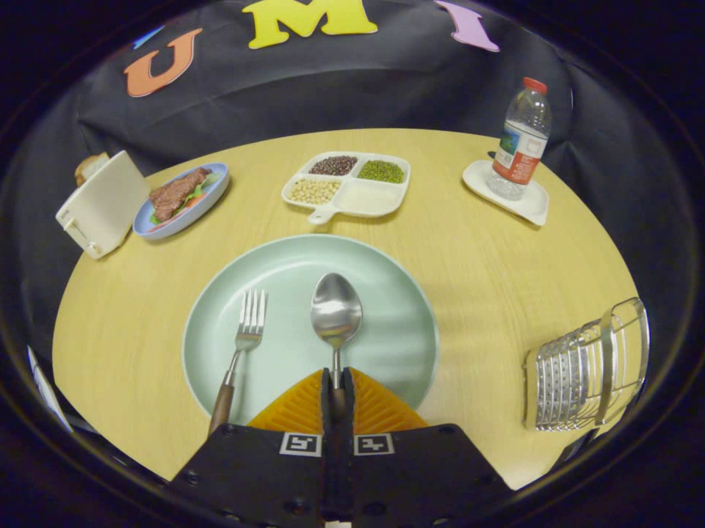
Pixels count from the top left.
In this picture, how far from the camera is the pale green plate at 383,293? About 0.197 metres
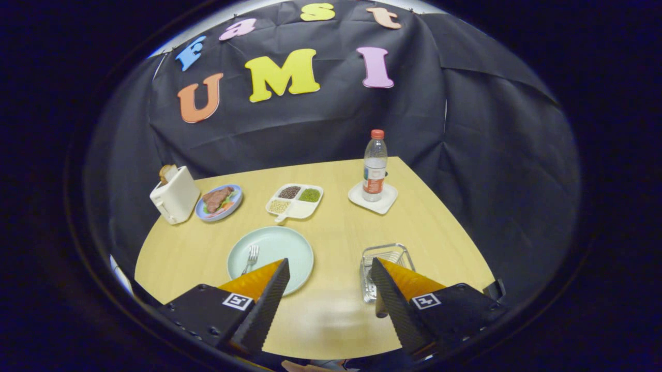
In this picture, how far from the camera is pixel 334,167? About 0.695 metres
